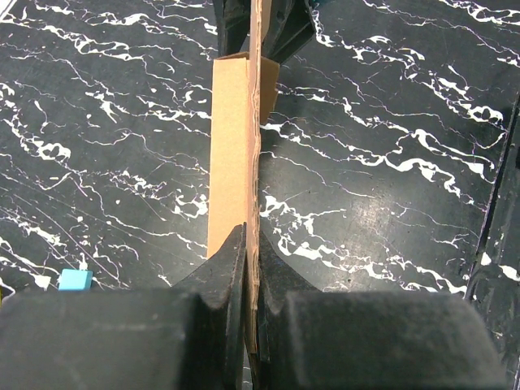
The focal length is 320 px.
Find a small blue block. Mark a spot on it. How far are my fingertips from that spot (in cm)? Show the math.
Where the fingertips would meet: at (250, 237), depth ≈ 14.9 cm
Small blue block: at (73, 279), depth ≈ 34.9 cm
Ahead = object depth − fingertip depth = 34.9 − 14.9 = 20.0 cm
Right of the fingertips ≈ -19.8 cm
Down from the fingertips ≈ 7.3 cm
Straight-line distance = √(ahead² + right² + down²) = √(20.0² + (-19.8)² + 7.3²) = 29.1 cm
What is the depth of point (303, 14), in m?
0.291
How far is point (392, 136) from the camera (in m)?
0.401
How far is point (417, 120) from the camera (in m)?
0.406
